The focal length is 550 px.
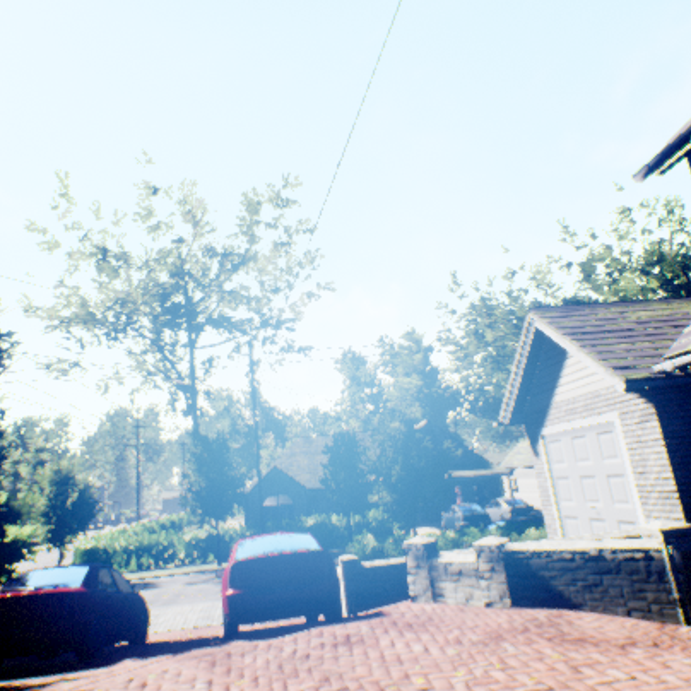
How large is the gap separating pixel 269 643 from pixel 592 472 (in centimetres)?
860

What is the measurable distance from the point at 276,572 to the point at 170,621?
35.0 feet

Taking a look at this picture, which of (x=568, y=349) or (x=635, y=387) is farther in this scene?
(x=568, y=349)

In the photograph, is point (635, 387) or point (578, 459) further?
point (578, 459)

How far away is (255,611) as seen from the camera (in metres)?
8.40

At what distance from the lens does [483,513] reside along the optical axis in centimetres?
3292

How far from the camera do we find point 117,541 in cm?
3049

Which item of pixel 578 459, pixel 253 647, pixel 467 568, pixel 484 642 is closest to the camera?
pixel 484 642

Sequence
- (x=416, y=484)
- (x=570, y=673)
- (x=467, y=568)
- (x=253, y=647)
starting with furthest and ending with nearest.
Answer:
(x=416, y=484)
(x=467, y=568)
(x=253, y=647)
(x=570, y=673)

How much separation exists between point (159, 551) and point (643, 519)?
87.9 feet

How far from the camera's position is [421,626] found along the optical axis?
24.6 ft

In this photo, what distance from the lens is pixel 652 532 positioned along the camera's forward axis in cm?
732

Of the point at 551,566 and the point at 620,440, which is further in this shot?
the point at 620,440

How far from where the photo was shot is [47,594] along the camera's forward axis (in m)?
8.69

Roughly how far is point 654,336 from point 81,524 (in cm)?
2734

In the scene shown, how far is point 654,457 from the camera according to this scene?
1074 centimetres

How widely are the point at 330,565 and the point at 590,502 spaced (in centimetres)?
708

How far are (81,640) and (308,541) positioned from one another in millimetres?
3943

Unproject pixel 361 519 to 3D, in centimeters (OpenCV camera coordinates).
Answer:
(85, 1029, 3305)

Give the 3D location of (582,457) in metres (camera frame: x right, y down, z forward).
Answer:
(5.45, 2.59, 13.16)

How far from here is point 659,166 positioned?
9.50 meters

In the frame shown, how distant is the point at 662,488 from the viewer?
10604 mm

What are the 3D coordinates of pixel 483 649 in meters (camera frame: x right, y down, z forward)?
(1.50, 3.36, 6.30)
